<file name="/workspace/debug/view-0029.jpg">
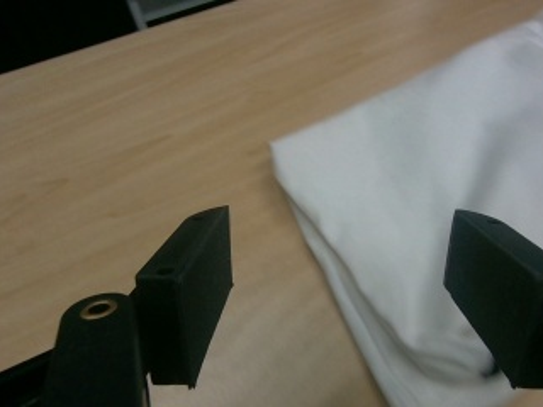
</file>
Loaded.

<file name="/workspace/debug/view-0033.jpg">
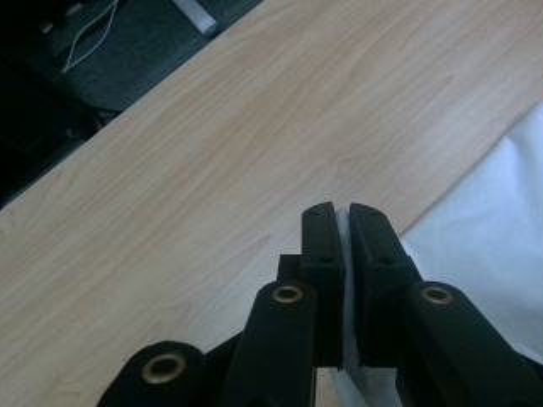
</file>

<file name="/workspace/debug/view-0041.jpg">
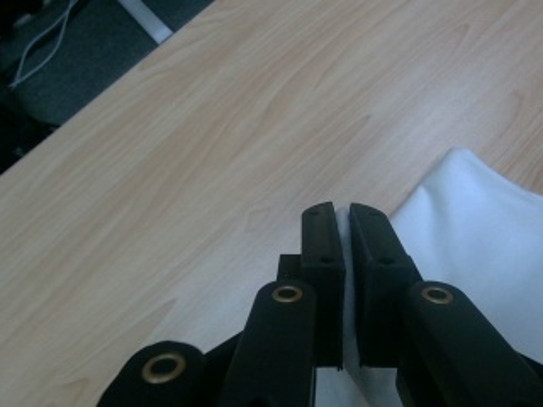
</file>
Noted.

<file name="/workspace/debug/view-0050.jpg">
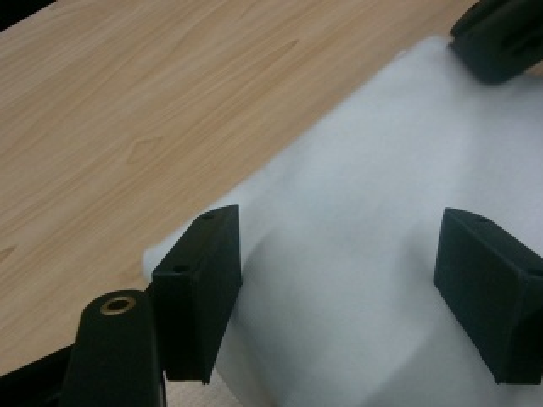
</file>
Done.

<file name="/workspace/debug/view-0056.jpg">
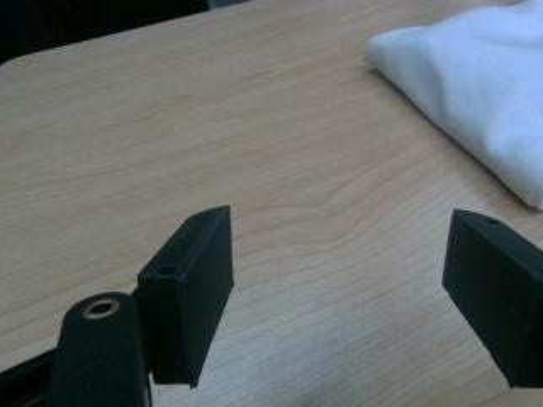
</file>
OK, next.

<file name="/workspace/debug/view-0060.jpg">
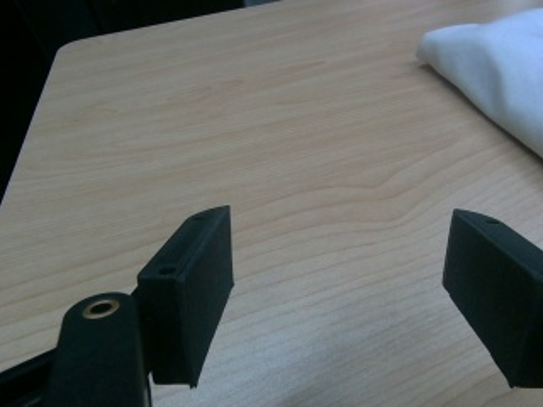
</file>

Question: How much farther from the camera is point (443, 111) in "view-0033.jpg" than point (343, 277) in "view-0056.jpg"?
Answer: 9.2 centimeters

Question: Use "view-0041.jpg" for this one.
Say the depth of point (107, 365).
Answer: 23.9 centimeters

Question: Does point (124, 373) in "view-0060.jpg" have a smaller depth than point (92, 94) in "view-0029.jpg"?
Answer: yes

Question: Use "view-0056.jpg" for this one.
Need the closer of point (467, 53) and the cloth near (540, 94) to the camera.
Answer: the cloth near (540, 94)

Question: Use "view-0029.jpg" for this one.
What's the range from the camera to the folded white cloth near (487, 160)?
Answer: 20.7 centimeters

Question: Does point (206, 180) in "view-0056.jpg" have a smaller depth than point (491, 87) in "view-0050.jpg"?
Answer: no

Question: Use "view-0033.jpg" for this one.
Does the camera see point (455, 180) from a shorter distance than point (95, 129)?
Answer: yes

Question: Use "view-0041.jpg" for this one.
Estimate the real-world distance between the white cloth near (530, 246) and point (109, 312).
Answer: 25.9 centimeters

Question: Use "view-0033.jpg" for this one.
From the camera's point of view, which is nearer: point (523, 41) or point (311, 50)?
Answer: point (523, 41)

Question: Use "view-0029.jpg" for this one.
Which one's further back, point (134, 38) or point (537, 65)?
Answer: point (134, 38)

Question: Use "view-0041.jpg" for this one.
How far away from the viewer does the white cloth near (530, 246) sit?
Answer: 18.5 centimeters

